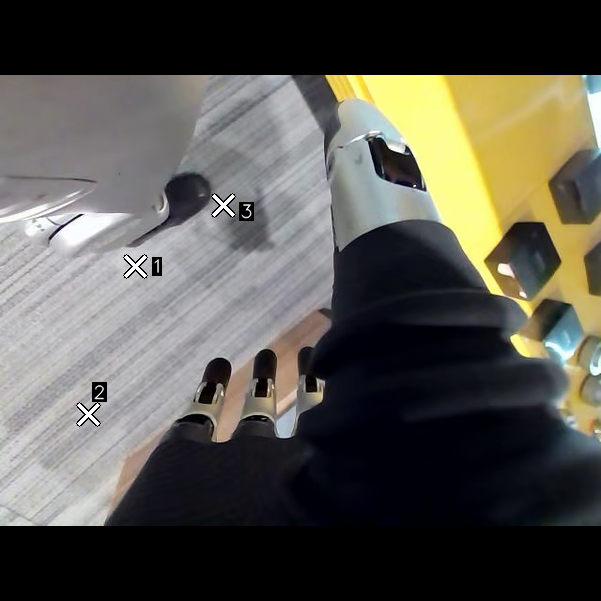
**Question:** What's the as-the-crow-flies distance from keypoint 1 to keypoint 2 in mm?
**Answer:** 299

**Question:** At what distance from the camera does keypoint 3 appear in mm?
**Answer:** 566

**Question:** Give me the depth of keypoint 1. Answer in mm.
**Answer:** 528

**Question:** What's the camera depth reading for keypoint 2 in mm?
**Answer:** 545

